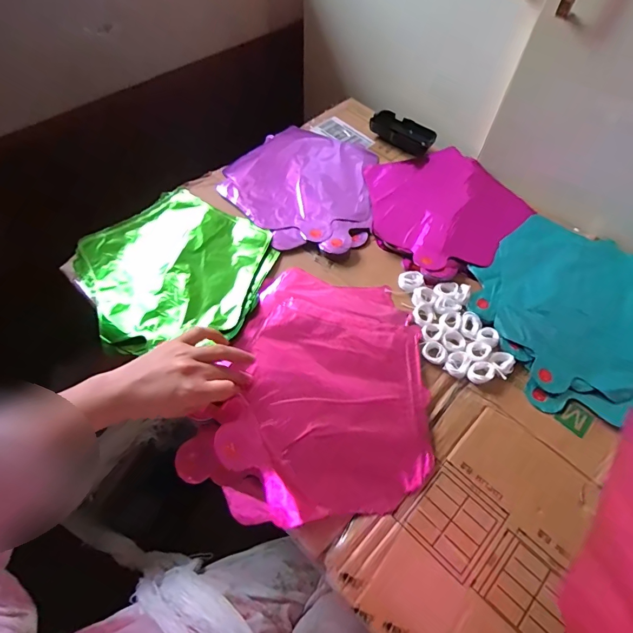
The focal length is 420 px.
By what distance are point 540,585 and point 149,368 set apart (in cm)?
41.5

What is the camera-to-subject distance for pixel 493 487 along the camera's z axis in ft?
1.39

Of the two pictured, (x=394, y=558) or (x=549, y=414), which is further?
(x=549, y=414)

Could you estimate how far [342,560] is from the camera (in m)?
0.39

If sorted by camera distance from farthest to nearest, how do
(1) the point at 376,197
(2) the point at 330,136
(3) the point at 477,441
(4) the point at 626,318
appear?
1. (2) the point at 330,136
2. (1) the point at 376,197
3. (4) the point at 626,318
4. (3) the point at 477,441

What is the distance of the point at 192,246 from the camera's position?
56.9cm

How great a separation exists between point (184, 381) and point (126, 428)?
2.105ft

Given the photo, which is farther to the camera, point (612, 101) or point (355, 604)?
point (612, 101)

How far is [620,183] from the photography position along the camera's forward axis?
0.58 meters

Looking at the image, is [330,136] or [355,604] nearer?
[355,604]

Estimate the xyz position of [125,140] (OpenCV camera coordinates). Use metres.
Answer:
(-0.428, -0.393, 0.933)

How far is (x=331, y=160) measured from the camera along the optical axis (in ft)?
2.21

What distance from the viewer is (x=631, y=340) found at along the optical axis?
512mm

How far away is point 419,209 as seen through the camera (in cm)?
62.4

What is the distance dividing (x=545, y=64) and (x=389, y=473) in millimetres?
562

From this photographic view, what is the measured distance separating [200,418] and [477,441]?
296mm

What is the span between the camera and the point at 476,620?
367 mm

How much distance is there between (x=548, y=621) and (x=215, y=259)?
52.3cm

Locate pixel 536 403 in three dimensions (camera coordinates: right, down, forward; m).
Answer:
(0.248, 0.098, 0.469)

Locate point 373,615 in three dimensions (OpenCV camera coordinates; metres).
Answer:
(0.050, 0.264, 0.368)

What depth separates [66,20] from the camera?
0.71 meters

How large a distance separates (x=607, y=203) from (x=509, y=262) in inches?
7.40

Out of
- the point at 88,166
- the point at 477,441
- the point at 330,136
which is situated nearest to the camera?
the point at 477,441
